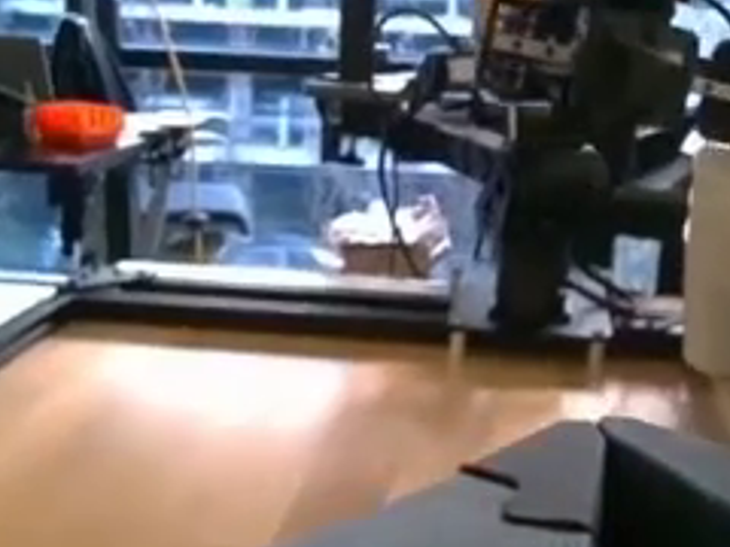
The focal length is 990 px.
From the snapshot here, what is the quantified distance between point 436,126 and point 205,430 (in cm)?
40.8

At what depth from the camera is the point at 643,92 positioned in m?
0.584

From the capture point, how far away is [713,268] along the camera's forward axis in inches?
23.46

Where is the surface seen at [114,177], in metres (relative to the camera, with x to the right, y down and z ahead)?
(-0.661, -0.256, 2.786)

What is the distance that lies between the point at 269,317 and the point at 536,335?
23.4 centimetres

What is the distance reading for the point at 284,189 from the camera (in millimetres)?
3442

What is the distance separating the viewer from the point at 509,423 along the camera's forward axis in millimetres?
665

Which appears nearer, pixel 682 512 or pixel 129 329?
pixel 682 512

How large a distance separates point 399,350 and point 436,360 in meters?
0.041

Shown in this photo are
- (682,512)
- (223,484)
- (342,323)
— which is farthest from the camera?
(342,323)

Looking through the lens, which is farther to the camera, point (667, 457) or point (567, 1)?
point (567, 1)

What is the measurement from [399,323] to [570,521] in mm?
783

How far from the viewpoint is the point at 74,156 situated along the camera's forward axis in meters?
2.472

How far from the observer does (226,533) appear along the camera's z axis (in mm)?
522

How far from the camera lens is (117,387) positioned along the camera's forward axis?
740 mm

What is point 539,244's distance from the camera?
77.6 centimetres

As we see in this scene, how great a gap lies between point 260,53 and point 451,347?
2710mm

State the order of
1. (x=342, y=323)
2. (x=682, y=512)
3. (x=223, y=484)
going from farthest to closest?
(x=342, y=323), (x=223, y=484), (x=682, y=512)

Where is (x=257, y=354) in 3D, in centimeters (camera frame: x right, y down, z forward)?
(-8.5, 6.6, 82.5)

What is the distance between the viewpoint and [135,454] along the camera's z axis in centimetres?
62.1

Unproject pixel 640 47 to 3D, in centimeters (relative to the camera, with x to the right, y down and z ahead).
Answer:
(16.8, -13.8, 58.7)

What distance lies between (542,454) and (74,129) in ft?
8.415
